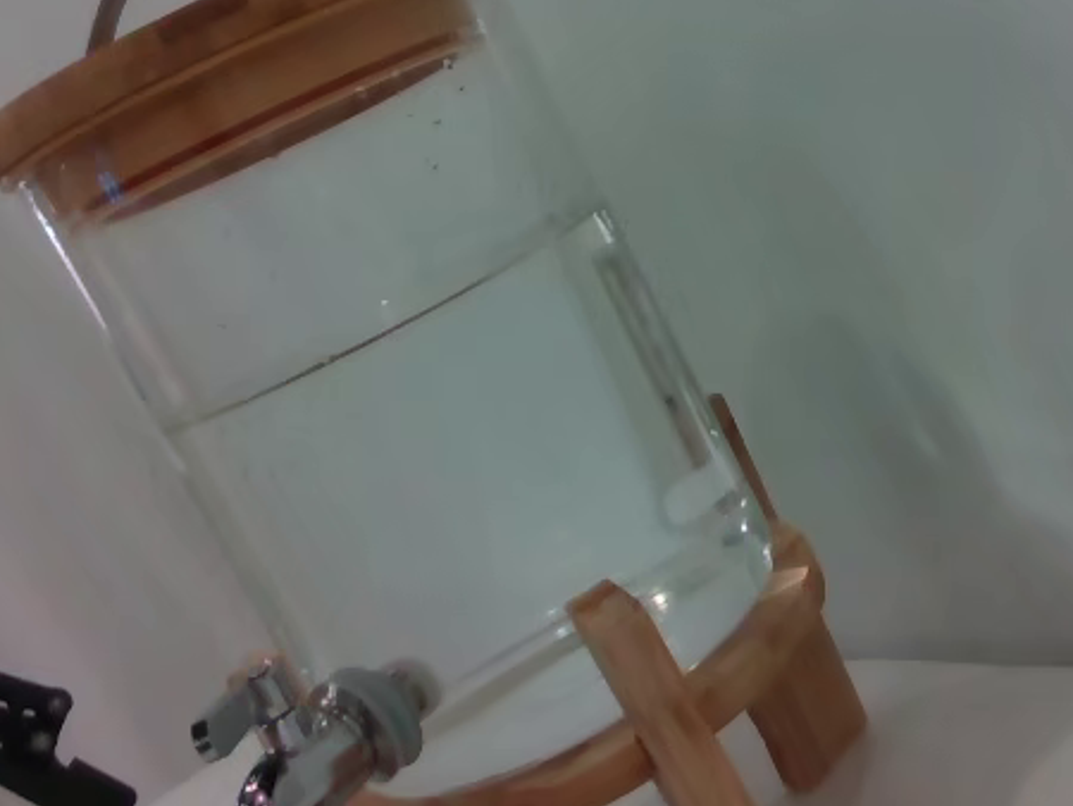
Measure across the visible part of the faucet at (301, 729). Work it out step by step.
Actual size ≈ 4.4 cm
Edges: (253, 668), (352, 793)
Apparent size = sqrt((352 - 253)^2 + (793 - 668)^2) = 159 px
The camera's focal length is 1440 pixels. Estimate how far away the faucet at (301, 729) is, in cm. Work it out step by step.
Distance = focal length * actual size / apparent size = 1440 * 4.4 / 159 = 39.8 cm
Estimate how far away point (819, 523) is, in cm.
59.3
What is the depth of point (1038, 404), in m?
0.491
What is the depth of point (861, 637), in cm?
60.8
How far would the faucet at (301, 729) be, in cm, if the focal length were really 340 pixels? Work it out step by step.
Distance = focal length * actual size / apparent size = 340 * 4.4 / 159 = 9.4 cm
